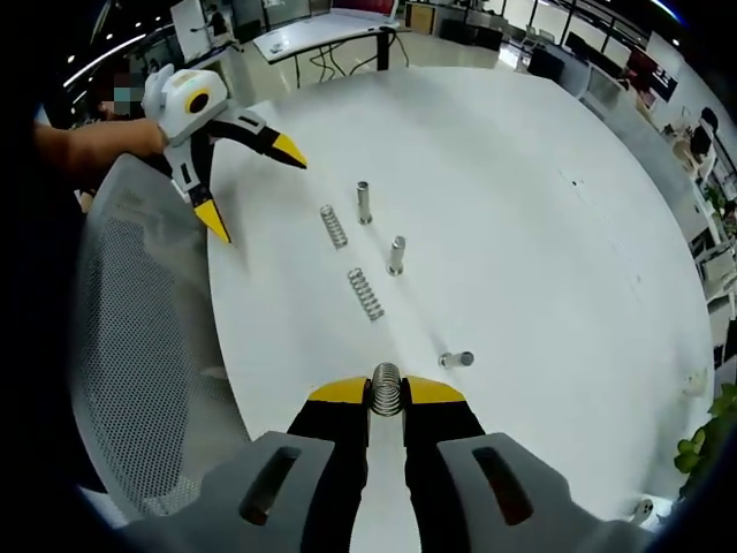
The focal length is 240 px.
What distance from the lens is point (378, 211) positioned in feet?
0.908

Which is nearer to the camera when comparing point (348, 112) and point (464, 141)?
point (464, 141)

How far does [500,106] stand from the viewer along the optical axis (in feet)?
1.320

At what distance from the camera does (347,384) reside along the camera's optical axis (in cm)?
10.0

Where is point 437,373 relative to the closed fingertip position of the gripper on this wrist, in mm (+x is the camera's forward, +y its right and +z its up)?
(80, 50, -31)

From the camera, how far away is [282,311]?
0.230 meters

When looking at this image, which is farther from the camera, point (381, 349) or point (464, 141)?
point (464, 141)

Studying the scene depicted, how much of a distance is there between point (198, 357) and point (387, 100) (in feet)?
1.718

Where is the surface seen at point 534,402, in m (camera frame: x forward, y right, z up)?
(0.187, 0.162, -0.135)

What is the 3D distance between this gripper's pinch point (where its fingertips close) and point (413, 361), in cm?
9.2

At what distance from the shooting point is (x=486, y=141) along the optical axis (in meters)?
0.339

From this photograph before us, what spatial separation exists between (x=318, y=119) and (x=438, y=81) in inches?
12.63

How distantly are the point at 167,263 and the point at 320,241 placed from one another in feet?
0.748

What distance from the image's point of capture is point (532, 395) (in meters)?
0.191

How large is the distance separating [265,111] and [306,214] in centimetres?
33.3

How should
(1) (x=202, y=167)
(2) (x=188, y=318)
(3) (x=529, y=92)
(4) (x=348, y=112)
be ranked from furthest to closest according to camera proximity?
(3) (x=529, y=92) → (4) (x=348, y=112) → (2) (x=188, y=318) → (1) (x=202, y=167)

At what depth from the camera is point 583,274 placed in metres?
0.243

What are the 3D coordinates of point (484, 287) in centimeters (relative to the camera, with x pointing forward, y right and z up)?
(23.9, 11.1, -1.6)

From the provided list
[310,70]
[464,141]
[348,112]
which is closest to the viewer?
[464,141]

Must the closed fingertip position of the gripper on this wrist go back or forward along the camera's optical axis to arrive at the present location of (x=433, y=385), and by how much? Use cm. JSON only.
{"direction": "back", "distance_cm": 3.0}

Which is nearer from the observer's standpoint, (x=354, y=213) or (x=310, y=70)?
(x=354, y=213)

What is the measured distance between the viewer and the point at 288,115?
37.6cm

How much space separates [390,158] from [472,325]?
241 millimetres

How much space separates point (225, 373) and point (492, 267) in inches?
13.85

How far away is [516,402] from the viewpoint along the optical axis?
189 mm

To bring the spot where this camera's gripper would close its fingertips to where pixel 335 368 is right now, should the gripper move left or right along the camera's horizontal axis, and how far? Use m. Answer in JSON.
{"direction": "left", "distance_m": 0.043}

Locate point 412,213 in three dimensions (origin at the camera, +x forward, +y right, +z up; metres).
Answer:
(0.275, 0.040, 0.067)
